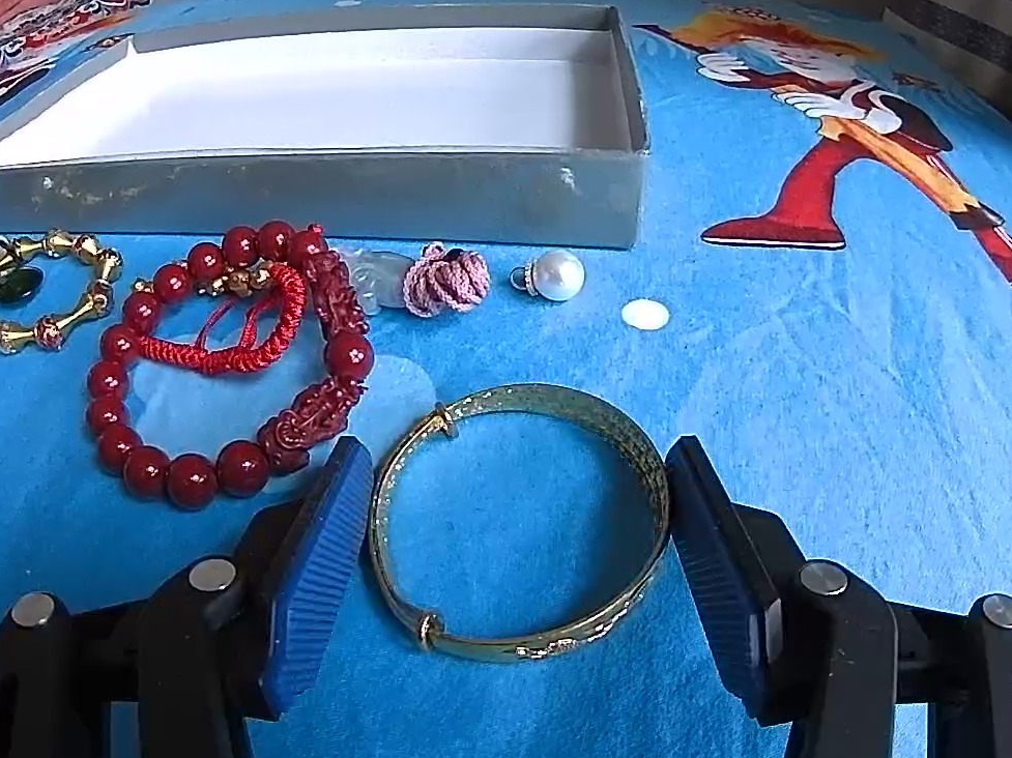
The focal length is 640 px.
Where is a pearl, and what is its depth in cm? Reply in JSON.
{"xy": [552, 273], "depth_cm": 16.7}
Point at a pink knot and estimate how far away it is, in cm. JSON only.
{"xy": [449, 279], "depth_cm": 15.6}
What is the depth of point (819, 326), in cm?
16.4
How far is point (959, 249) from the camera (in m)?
0.196
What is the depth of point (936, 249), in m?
0.196
